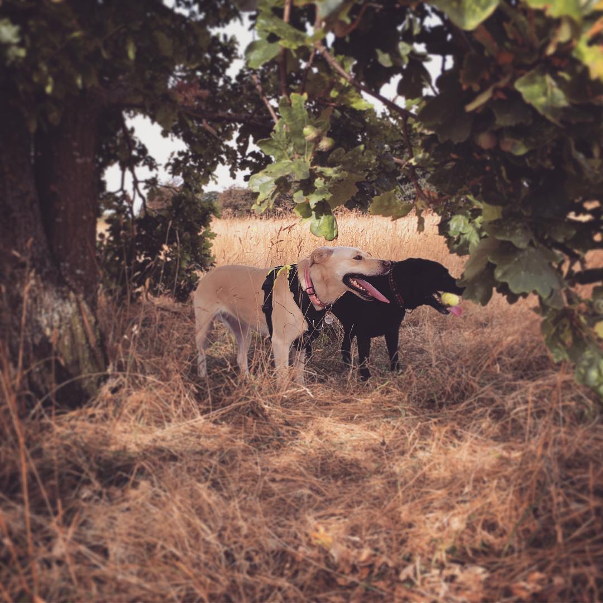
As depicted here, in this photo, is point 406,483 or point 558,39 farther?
point 406,483

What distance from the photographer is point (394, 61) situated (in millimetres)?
2109

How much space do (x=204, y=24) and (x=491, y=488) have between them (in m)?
2.54

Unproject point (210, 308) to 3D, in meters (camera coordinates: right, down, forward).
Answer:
(-0.78, 0.06, 3.91)

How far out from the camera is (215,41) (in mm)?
2895

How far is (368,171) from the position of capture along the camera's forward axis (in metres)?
3.60

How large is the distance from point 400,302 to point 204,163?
6.41 ft

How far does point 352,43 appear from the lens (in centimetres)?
211

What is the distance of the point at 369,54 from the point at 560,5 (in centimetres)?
96

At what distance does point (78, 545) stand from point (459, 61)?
2.44 m

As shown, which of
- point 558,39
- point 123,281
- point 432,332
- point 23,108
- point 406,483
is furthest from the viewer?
point 432,332

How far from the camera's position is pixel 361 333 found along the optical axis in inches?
153

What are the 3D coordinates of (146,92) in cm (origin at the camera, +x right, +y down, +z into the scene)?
(-75, -101, 219)

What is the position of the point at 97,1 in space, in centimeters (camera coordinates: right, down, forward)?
(-83, -122, 184)

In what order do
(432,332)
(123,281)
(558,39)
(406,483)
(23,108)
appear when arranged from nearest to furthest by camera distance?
1. (558,39)
2. (23,108)
3. (406,483)
4. (123,281)
5. (432,332)

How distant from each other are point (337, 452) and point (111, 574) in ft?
4.54

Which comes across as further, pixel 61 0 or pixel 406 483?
pixel 406 483

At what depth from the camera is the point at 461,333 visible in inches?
177

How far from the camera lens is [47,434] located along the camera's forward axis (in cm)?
198

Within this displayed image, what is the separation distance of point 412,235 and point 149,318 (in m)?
4.84

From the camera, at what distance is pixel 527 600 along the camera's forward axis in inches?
62.6

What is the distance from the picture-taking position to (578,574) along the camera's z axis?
5.21ft

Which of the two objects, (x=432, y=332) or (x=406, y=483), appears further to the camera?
(x=432, y=332)
